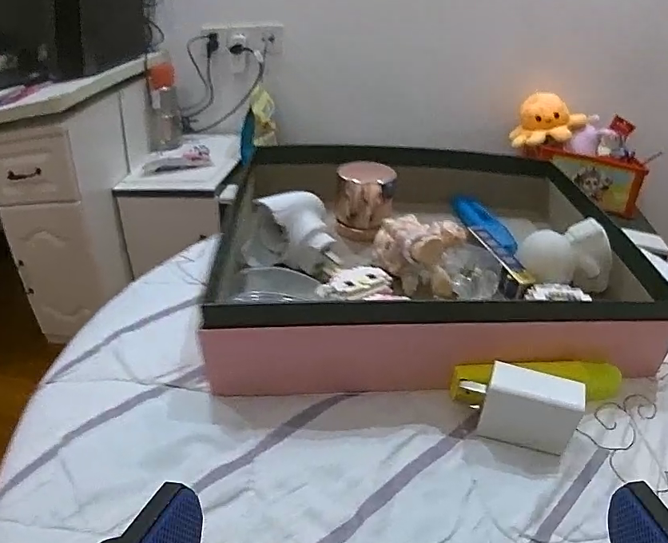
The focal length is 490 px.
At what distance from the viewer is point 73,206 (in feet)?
3.49

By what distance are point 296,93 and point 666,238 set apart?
1.32 m

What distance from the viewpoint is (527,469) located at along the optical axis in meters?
0.21

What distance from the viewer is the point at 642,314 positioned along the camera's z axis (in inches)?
9.54

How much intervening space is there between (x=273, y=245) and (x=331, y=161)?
0.12 m

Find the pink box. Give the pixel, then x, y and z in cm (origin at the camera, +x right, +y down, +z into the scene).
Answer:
(437, 350), at (5.3, 4.0, 24.6)

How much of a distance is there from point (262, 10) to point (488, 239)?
47.98 inches

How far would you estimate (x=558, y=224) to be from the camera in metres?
0.42

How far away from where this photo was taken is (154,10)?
1.29 meters

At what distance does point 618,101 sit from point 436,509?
1.46 meters

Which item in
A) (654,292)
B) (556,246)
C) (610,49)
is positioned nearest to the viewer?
(654,292)

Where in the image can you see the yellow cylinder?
(589, 374)

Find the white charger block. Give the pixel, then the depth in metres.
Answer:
(529, 406), 0.218 metres

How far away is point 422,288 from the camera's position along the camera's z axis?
0.31m

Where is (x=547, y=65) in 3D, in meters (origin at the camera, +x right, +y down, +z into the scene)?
(0.585, -0.613, 1.236)

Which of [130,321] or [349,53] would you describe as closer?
[130,321]

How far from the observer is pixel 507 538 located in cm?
18.3

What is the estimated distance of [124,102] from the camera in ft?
3.90

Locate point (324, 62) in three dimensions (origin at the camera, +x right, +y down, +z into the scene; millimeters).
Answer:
(-43, -605, 1339)

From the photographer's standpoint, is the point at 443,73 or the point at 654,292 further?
the point at 443,73
